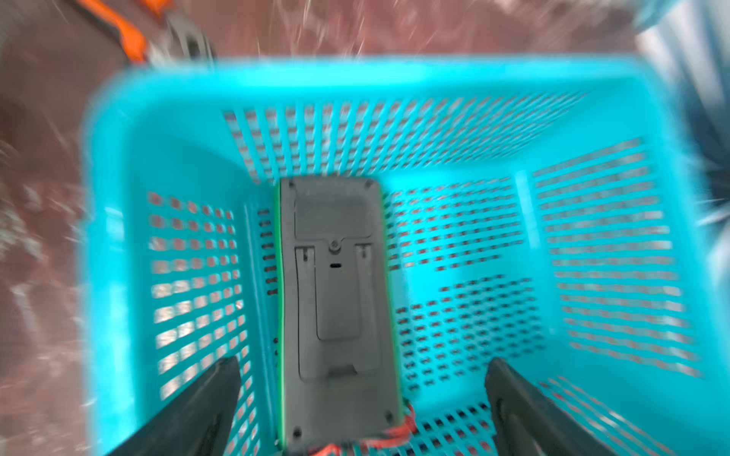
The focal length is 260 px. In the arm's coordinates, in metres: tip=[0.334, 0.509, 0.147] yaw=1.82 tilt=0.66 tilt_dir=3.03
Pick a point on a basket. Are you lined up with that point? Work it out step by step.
Basket: at (526, 160)
Where the gripper would land if lowered straight down: (329, 323)
Error right in the image ≈ 0.203 m
Error up in the image ≈ 0.137 m
Image right, in the arm's axes = (cos(yaw), sin(yaw)) = (cos(1.82), sin(1.82)) = (-0.247, 0.969)
Image up, in the arm's axes = (-sin(yaw), cos(yaw)) = (-0.969, -0.247)
Move = error right × image right + error up × image up = 0.203 × (-0.247, 0.969) + 0.137 × (-0.969, -0.247) = (-0.183, 0.163) m
New position = tip + move = (0.334, 0.509) + (-0.183, 0.163) = (0.151, 0.672) m
Length of the move = √((-0.183)² + 0.163²) = 0.245 m
Lined up (within 0.02 m)? 0.245 ≥ 0.02, so no
